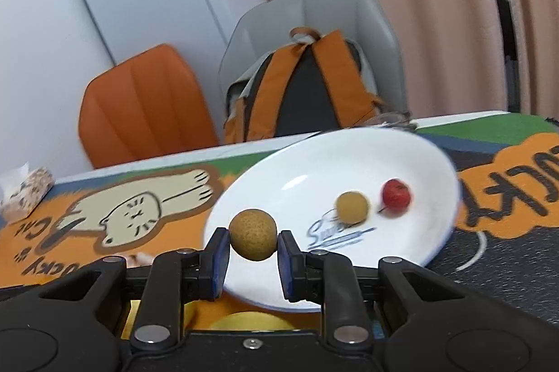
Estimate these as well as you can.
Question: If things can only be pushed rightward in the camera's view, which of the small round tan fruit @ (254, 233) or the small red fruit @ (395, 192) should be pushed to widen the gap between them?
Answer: the small red fruit

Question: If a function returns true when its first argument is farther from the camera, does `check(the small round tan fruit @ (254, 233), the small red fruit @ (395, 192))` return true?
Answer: no

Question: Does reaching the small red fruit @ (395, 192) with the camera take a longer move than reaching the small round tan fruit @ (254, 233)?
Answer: yes

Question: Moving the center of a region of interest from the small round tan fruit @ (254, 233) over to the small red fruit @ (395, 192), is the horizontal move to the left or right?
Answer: right

